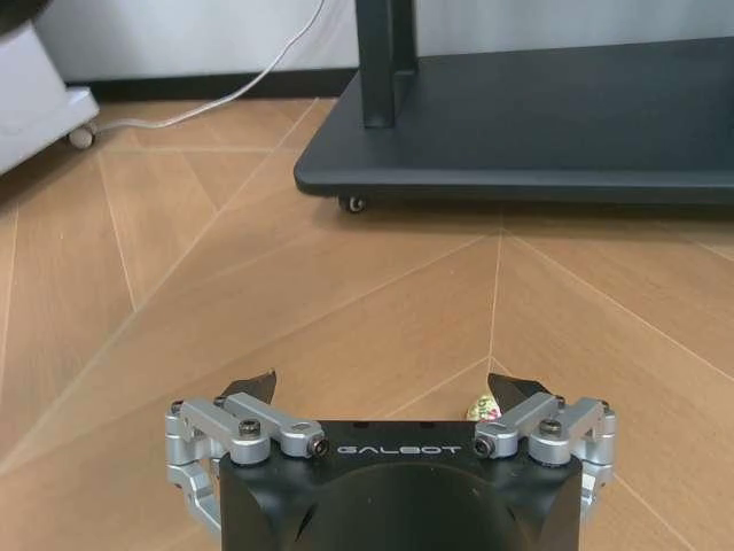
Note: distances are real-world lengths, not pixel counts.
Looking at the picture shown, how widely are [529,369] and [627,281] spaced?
6.27 inches

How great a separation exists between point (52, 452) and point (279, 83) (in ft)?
2.665

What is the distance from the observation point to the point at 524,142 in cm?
52.8

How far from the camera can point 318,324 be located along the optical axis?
0.474 m

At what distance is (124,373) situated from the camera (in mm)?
456

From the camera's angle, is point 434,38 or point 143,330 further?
point 434,38

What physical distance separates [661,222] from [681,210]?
0.037 meters

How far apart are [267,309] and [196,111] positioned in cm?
68.0

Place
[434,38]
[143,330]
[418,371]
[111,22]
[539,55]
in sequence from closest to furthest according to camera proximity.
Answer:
[418,371] < [143,330] < [539,55] < [434,38] < [111,22]

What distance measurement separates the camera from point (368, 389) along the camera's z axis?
1.339 feet

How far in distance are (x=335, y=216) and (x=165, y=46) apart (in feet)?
2.250

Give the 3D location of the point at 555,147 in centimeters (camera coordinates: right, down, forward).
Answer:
(22.3, -15.2, 51.2)

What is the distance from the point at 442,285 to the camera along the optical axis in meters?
0.493

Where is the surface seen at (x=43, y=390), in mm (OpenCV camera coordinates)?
(-322, 112, 451)

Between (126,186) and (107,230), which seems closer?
(107,230)

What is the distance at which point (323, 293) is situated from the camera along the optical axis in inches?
20.01

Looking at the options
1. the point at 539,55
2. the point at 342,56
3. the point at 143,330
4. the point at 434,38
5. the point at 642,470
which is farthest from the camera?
the point at 342,56

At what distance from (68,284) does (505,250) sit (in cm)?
55.2

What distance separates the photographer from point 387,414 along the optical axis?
0.387m

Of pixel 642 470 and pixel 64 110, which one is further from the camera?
pixel 64 110

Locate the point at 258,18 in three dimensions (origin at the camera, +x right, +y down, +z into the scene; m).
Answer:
(-0.204, -0.521, 0.890)

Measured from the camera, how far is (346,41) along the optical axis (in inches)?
34.31

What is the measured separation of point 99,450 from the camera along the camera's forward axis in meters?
0.393
